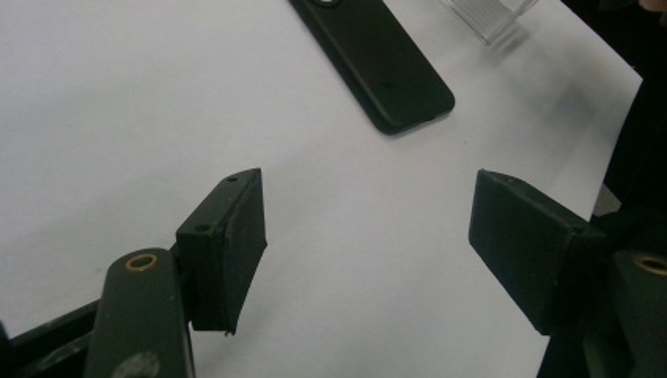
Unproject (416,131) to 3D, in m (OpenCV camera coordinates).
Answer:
(0.056, -0.040, 0.234)

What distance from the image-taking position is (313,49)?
9.01 inches

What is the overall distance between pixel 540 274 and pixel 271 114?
6.09 inches

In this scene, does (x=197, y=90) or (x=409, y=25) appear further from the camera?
(x=409, y=25)

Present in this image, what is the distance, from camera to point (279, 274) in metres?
0.16

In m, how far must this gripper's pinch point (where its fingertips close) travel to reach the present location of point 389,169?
0.10

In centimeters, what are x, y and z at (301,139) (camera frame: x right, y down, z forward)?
(-1.8, -2.8, 19.4)

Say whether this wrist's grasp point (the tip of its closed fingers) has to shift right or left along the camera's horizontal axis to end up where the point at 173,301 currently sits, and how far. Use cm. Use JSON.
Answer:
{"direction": "left", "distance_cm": 3.7}

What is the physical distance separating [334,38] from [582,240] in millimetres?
199

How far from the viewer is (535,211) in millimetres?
80

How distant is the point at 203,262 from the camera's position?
2.76 inches

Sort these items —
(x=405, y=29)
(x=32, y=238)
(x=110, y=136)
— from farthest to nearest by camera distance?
(x=405, y=29), (x=110, y=136), (x=32, y=238)

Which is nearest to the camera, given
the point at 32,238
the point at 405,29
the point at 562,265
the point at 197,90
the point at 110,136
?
the point at 562,265

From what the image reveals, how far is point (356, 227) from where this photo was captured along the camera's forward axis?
0.602 feet

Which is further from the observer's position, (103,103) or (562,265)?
(103,103)

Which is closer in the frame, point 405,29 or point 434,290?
point 434,290

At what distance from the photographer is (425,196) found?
213 millimetres

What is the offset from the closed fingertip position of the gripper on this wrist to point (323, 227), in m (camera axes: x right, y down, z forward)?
(-0.015, 0.018, 0.064)

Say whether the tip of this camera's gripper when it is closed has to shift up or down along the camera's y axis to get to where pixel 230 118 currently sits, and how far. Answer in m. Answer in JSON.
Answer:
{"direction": "up", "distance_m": 0.039}

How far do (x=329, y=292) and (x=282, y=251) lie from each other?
3.0 cm

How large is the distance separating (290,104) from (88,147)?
102 millimetres

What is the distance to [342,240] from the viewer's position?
0.18m

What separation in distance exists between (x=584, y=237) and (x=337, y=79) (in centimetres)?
18.3

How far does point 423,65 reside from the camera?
0.25m

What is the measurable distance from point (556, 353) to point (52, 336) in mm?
252

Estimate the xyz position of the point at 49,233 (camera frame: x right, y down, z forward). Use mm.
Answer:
(-109, 17, 130)

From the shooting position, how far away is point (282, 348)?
0.473 ft
